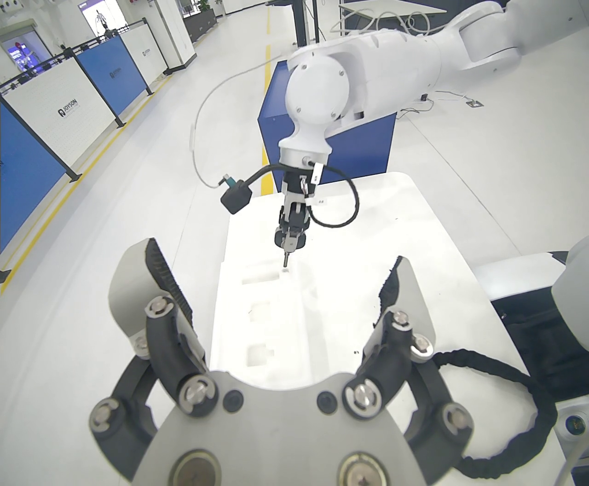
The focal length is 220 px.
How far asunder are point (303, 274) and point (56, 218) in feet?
9.838

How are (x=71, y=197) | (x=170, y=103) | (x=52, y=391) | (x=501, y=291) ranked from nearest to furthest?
(x=501, y=291) → (x=52, y=391) → (x=71, y=197) → (x=170, y=103)

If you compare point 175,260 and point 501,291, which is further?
point 175,260

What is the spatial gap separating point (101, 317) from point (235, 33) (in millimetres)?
7252

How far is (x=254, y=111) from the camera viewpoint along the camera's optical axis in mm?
2705

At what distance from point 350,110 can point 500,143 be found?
83.18 inches

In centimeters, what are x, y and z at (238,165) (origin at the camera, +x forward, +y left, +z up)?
(204.4, 40.8, 75.5)

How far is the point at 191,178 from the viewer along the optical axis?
2.076 meters

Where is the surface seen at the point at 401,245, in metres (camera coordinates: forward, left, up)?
(0.549, -0.301, 0.002)

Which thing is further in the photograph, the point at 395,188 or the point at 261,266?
the point at 395,188

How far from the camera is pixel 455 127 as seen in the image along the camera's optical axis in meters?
1.787

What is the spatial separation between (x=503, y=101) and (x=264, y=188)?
95.23 inches

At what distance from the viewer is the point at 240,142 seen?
7.561 ft

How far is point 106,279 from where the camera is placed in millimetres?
1533

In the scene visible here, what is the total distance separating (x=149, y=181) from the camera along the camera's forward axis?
2217 mm

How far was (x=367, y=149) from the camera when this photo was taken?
69.9 cm

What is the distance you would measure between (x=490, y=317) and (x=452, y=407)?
508mm

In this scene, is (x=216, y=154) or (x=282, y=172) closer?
(x=282, y=172)

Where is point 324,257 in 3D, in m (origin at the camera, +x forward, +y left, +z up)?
(0.575, -0.110, -0.028)

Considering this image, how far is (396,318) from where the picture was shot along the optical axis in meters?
0.084

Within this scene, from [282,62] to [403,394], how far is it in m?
1.353

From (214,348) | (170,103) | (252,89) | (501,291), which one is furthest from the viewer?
(170,103)

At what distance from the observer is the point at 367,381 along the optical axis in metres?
0.062
